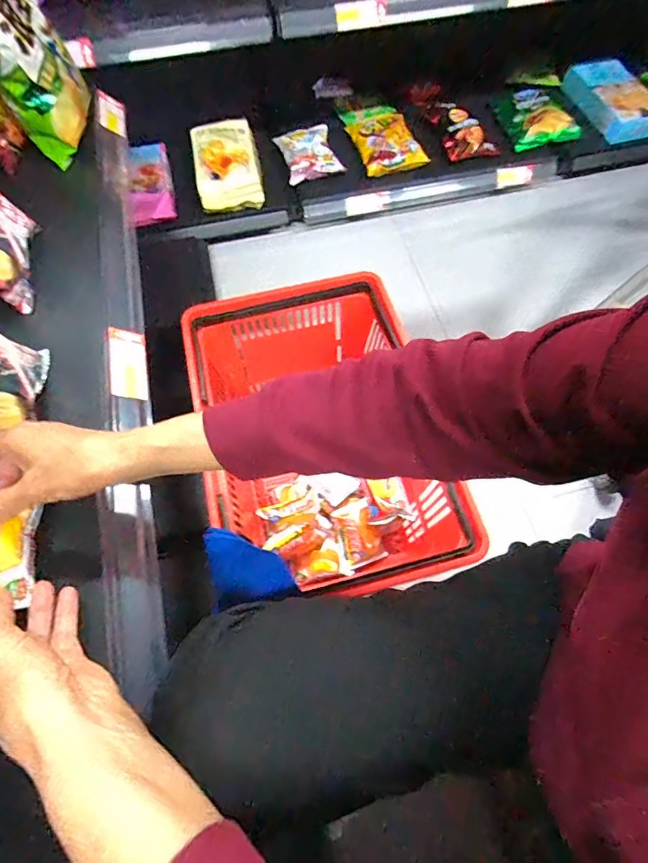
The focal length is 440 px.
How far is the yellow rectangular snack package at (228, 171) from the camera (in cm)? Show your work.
Endpoints: (222, 120), (234, 212)
True size ≈ 22.0 cm
Size in pixels = √((234 - 222)² + (212 - 120)²) = 93 px
Distance = focal length × true size / size in pixels = 440 × 22.0 / 93 = 104.1 cm
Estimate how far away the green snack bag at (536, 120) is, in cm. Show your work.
Endpoints: (492, 100), (580, 136)
True size ≈ 23.8 cm
Size in pixels = √((580 - 492)² + (136 - 100)²) = 95 px
Distance = focal length × true size / size in pixels = 440 × 23.8 / 95 = 110.2 cm
